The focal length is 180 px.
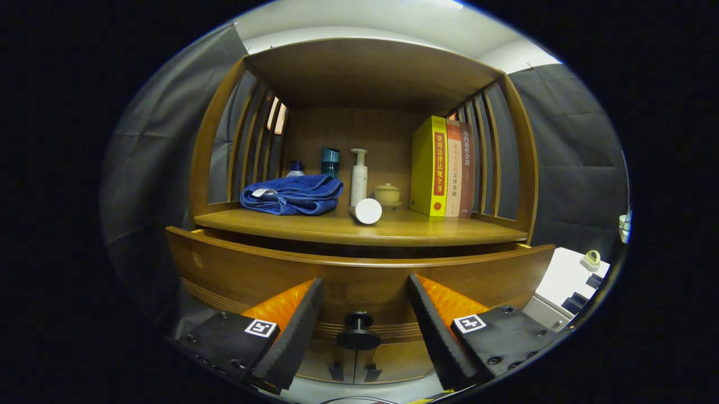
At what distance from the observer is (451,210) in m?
0.454

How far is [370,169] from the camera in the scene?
0.649m

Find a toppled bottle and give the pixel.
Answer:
(365, 211)

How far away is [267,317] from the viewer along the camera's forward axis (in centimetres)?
7.4

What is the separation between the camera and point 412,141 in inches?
24.98

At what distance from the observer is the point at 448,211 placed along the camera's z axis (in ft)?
1.486

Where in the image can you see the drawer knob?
[358, 331]

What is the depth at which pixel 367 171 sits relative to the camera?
0.596 metres

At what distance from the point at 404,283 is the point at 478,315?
0.097 meters

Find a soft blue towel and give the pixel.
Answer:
(292, 195)

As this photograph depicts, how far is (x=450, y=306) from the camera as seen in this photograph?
87mm

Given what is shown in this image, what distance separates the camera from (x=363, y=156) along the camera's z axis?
0.588m

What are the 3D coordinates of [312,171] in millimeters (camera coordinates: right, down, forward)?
(-196, -143, 644)

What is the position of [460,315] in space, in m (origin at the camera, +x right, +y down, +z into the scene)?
(0.056, 0.074, 0.075)
